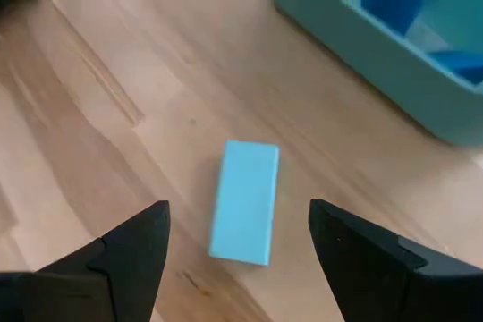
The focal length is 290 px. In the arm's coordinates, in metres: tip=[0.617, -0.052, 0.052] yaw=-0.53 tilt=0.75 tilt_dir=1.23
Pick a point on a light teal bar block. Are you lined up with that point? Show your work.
Light teal bar block: at (243, 201)
Going straight down, the gripper lands at: (250, 226)
Error right in the image: about -0.003 m
Error up in the image: about 0.012 m
Image right, in the arm's axes = (cos(yaw), sin(yaw)) = (cos(-0.53), sin(-0.53)) = (0.863, -0.506)
Image up, in the arm's axes = (-sin(yaw), cos(yaw)) = (0.506, 0.863)
Move = error right * image right + error up * image up = -0.003 * (0.863, -0.506) + 0.012 * (0.506, 0.863) = (0.003, 0.012) m
New position = tip + move = (0.617, -0.052) + (0.003, 0.012) = (0.620, -0.040) m
Distance to move = sqrt(0.003^2 + 0.012^2) = 0.012 m
Lined up (within 0.02 m)? 0.012 < 0.02, so yes
